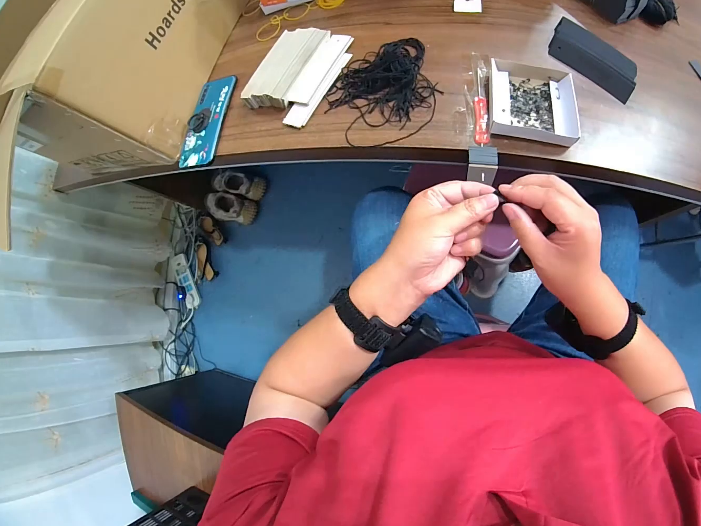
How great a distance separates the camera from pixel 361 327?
0.976 feet

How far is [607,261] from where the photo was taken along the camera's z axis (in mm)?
365

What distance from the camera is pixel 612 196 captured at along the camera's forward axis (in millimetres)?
377

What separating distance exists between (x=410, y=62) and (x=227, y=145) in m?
0.275

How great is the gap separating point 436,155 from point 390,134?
60mm

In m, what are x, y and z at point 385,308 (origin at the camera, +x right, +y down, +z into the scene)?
(0.032, 0.041, 0.290)

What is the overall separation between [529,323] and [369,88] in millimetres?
436

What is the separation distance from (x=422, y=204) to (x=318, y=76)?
256 mm

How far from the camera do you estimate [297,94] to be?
15.42 inches

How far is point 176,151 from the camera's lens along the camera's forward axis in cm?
44.2

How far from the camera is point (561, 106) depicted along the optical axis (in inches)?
11.73

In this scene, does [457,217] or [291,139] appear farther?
[291,139]

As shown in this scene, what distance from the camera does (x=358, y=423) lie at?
210 millimetres

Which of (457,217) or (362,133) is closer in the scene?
(457,217)

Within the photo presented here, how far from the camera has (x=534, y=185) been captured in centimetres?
22.8

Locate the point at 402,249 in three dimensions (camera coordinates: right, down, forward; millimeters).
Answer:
(43, -11, 267)

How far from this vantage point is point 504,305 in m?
0.988

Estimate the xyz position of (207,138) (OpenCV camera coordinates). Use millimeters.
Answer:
(-218, -183, 426)

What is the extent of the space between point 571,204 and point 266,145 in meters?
0.366

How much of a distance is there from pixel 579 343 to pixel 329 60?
1.548ft
